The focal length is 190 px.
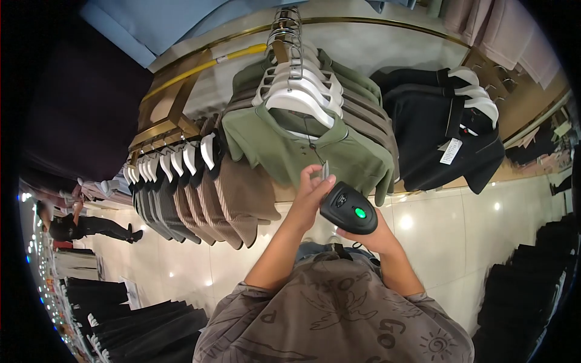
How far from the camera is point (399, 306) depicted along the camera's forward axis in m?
0.23

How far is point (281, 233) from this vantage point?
347 mm

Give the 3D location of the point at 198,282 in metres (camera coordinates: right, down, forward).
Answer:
(-1.100, 0.980, 1.507)

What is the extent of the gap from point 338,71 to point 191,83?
37.0 cm

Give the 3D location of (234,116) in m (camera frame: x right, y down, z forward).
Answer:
(-0.170, -0.173, 0.404)

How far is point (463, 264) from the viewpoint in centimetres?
122.4

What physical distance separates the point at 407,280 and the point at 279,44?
1.509 feet

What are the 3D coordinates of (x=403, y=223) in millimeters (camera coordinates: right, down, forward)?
(847, 307, 1421)

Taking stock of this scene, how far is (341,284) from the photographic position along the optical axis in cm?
33.9

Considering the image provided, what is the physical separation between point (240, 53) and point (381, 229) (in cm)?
46.4

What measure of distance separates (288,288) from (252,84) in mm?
498

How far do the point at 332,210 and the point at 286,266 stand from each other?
17.4 cm

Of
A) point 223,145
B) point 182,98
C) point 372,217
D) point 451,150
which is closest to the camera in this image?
point 372,217

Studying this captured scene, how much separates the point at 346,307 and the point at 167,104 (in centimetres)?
55.6

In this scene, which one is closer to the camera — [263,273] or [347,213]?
[347,213]

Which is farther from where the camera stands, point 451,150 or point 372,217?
point 451,150

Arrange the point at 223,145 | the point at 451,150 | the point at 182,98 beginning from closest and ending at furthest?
the point at 182,98, the point at 451,150, the point at 223,145

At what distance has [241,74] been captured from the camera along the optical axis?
1.529 feet

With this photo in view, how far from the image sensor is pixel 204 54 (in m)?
0.39

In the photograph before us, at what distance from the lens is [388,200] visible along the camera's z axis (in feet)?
4.68

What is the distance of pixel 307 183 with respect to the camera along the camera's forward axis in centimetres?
36.8

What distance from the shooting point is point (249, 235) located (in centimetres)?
69.2
